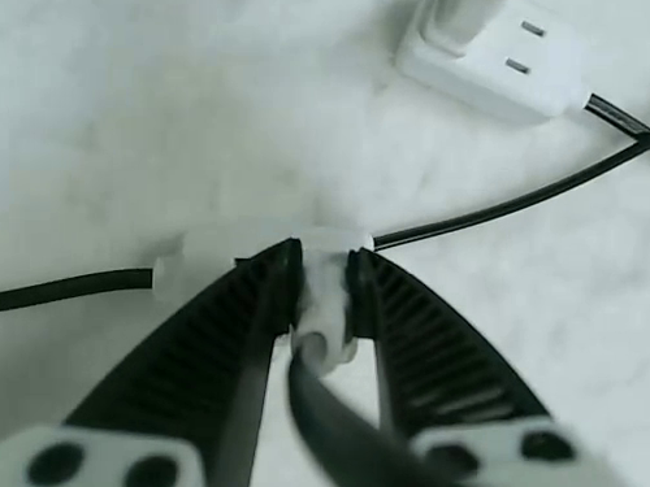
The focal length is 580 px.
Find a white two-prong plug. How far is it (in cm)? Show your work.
Position in the image: (479, 44)
Edges: (407, 74), (560, 19)
Span in the image = sqrt((560 - 407)^2 + (74 - 19)^2) = 163 px
Physical span ≈ 5.0 cm
Distance = focal length * physical span / span in the image = 580 * 5.0 / 163 = 17.8 cm
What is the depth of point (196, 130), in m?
0.180
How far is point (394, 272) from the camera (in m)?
0.125
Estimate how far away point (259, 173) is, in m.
0.179
